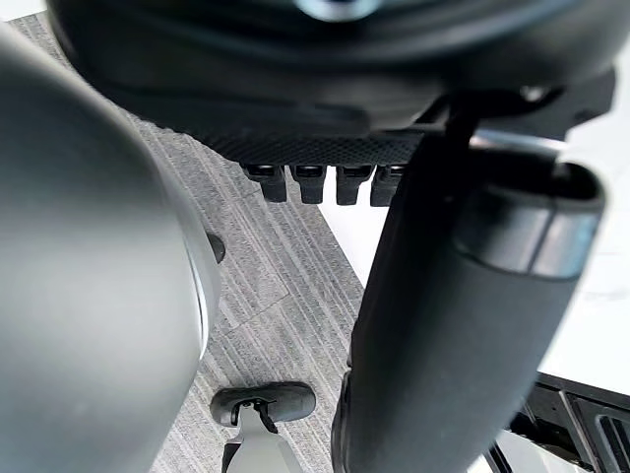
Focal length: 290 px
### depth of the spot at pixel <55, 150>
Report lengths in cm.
about 8.2 centimetres

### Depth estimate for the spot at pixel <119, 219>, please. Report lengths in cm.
about 7.7 centimetres

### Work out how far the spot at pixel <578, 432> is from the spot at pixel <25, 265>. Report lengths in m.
about 0.505 metres

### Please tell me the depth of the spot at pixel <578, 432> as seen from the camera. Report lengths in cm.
about 34.0 centimetres

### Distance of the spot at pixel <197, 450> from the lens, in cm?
about 52.1 centimetres

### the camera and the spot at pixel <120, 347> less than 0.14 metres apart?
yes

